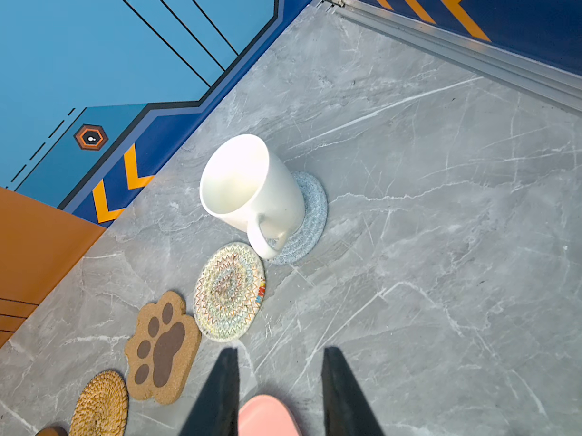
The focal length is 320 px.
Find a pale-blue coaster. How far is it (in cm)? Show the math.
Location: (309, 221)
Edge pixels: (293, 262), (314, 176)
Size in pixels = sqrt((314 - 293)**2 + (262 - 176)**2) = 89 px
Real size ~ 9.7 cm
Depth = focal length * real size / size in pixels = 320 * 9.7 / 89 = 34.9 cm
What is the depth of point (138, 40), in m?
0.48
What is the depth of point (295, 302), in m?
0.34
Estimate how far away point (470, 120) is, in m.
0.32
